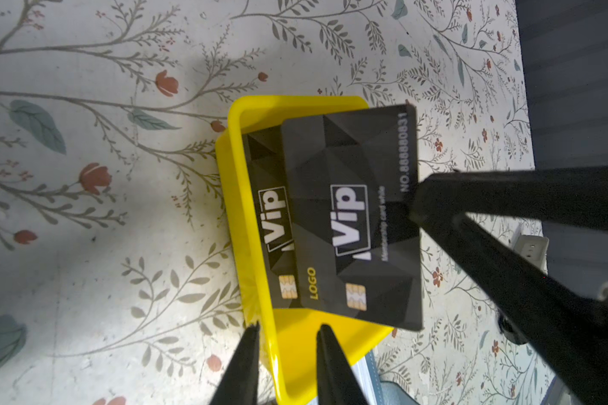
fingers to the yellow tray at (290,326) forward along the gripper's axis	1.7 in.
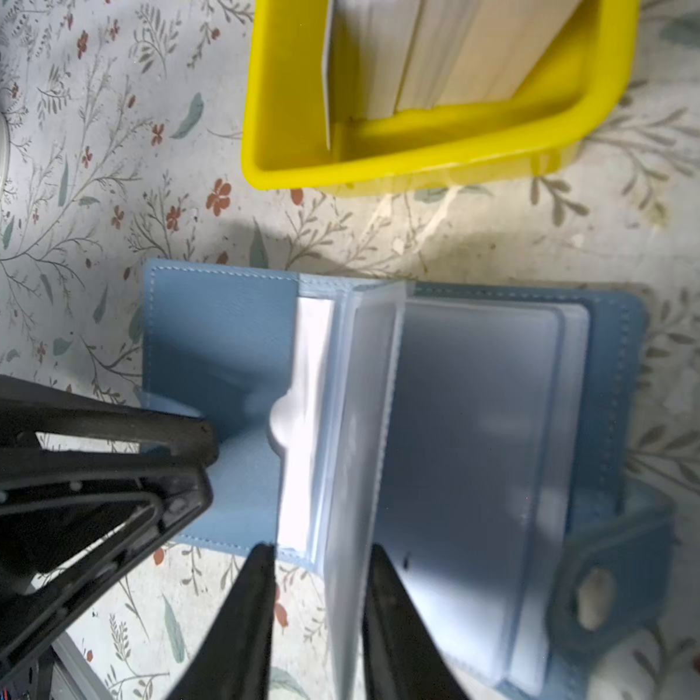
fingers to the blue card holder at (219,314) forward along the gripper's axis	2.4 in.
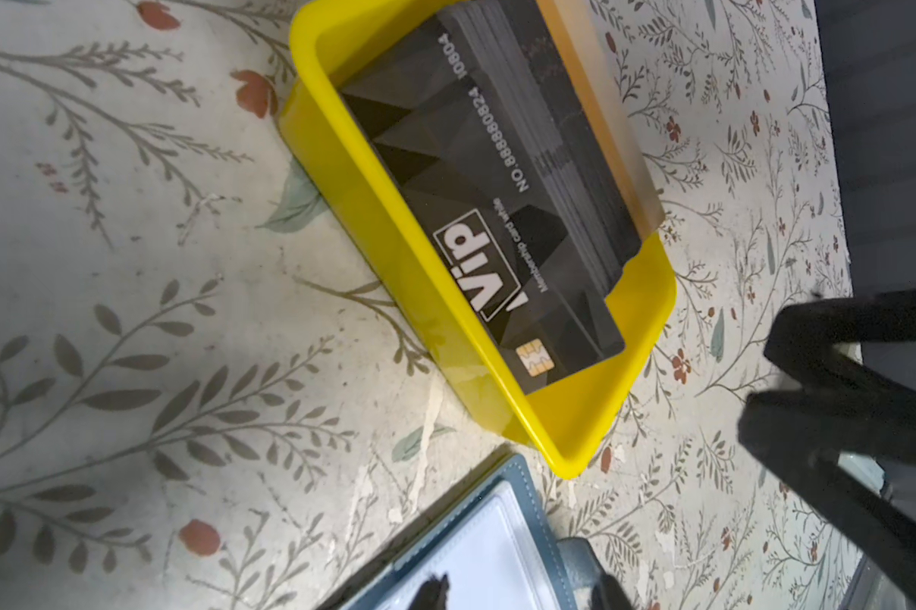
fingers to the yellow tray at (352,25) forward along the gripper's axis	2.7 in.
